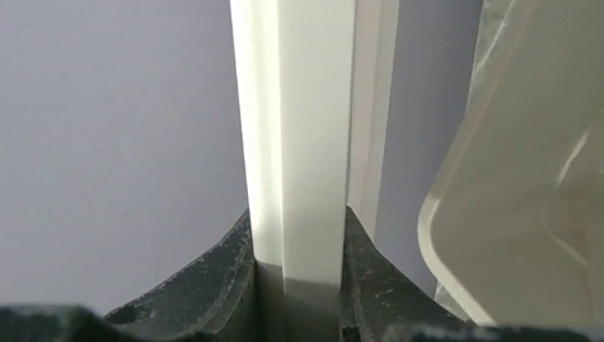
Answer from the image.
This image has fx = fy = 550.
Depth comparison between pixel x=546, y=14 and pixel x=3, y=140: which is farther? Answer: Pixel x=3, y=140.
From the camera, how far is pixel x=60, y=271? Answer: 377mm.
Does pixel x=397, y=159 appear deeper in the image than pixel x=223, y=137? Answer: Yep.
What's the z-distance of pixel x=580, y=313 from the camera? Answer: 347mm.
Kindly provide the distance between pixel x=3, y=140 and pixel x=60, y=271. Answer: 96mm.
how far pixel x=546, y=14 from pixel x=223, y=137 Answer: 235mm.
